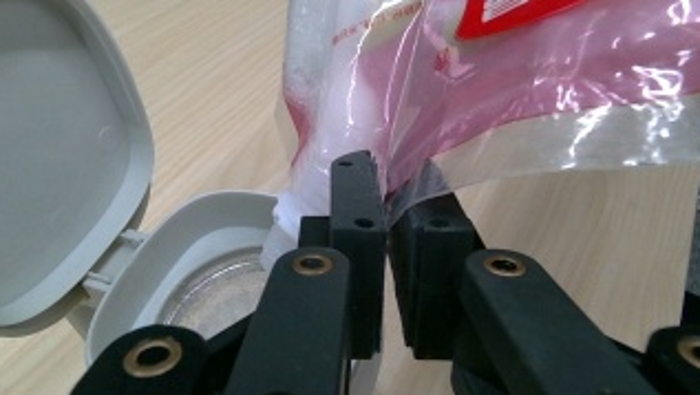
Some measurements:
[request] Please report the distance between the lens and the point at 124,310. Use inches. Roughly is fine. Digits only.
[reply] 5
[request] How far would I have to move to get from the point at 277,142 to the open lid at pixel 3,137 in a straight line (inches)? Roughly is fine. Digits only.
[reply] 9
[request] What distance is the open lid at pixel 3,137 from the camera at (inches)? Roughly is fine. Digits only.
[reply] 5
